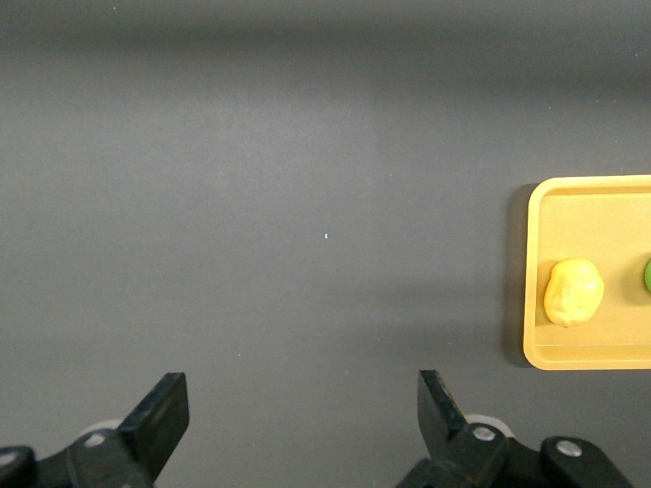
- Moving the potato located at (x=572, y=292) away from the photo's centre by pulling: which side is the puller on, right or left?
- Right
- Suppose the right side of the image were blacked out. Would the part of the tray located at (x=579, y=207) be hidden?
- Yes
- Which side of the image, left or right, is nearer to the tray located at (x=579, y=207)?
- Right
